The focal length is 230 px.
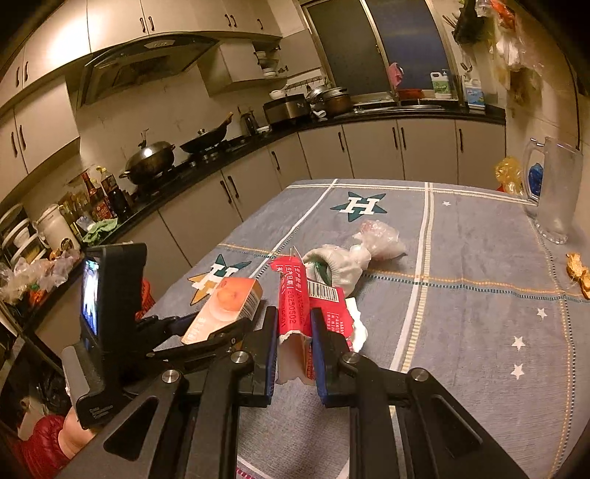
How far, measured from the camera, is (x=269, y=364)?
0.249ft

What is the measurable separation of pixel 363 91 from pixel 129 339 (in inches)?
84.03

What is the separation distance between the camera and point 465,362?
0.13 meters

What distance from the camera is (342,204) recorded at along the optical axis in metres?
0.41

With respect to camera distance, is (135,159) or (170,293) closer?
(170,293)

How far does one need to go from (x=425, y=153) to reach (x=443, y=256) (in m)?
1.22

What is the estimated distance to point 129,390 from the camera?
8.6 centimetres

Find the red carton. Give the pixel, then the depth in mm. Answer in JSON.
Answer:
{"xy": [306, 306], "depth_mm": 120}

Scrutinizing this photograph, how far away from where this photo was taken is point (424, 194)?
0.36 m

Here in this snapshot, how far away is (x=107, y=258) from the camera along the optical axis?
8.8 cm

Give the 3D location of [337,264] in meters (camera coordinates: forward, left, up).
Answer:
(0.210, -0.044, -0.010)

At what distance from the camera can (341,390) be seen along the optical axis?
64 millimetres

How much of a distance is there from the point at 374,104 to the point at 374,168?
650 millimetres

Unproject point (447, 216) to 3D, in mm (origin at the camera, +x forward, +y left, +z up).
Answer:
(290, -246, 60)

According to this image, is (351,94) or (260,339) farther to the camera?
(351,94)

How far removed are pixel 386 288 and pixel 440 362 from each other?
0.337ft

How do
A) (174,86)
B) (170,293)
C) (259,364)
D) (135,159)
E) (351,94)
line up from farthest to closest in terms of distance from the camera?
1. (351,94)
2. (174,86)
3. (135,159)
4. (170,293)
5. (259,364)

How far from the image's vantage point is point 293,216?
419mm
